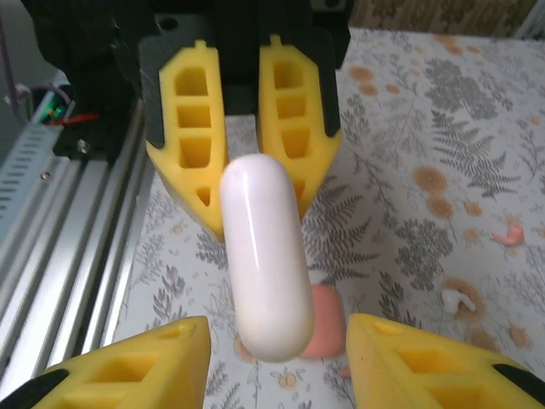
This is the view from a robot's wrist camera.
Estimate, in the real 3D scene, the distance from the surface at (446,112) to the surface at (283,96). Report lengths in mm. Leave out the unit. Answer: 448
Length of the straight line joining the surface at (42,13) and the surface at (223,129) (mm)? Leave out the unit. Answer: 323
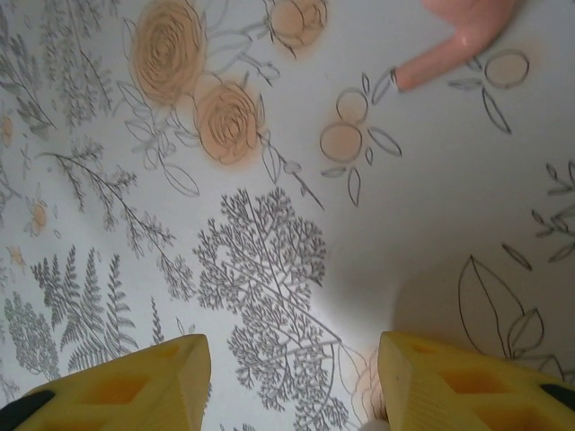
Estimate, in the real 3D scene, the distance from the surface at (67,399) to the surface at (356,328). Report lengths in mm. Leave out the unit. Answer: 73
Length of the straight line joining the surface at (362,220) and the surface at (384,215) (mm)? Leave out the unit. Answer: 7
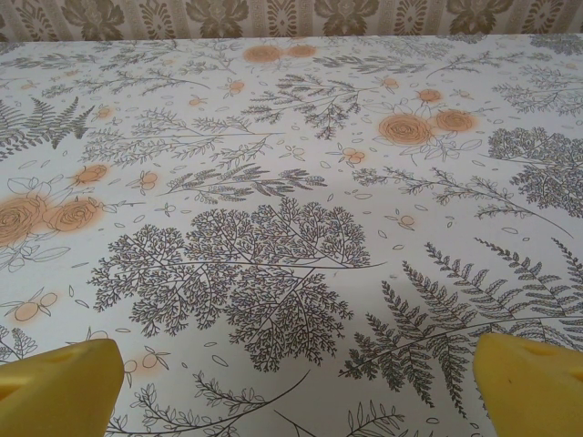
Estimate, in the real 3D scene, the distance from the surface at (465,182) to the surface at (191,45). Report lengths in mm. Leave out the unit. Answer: 320
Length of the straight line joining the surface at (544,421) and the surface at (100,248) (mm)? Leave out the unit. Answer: 218
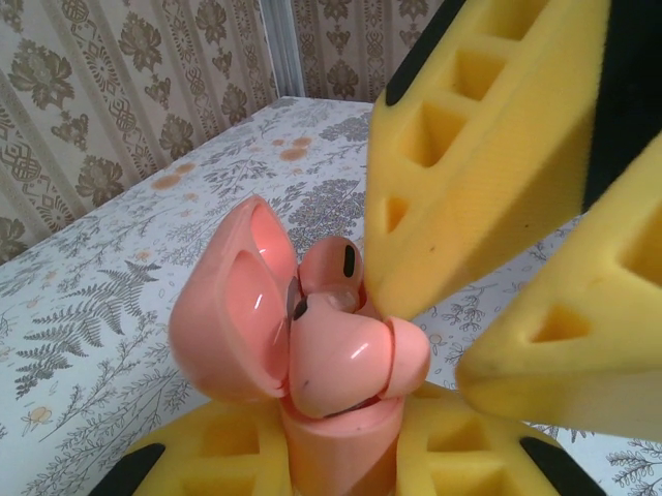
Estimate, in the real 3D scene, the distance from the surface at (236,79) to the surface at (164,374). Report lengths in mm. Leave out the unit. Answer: 570
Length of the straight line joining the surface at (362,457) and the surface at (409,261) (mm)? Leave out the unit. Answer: 30
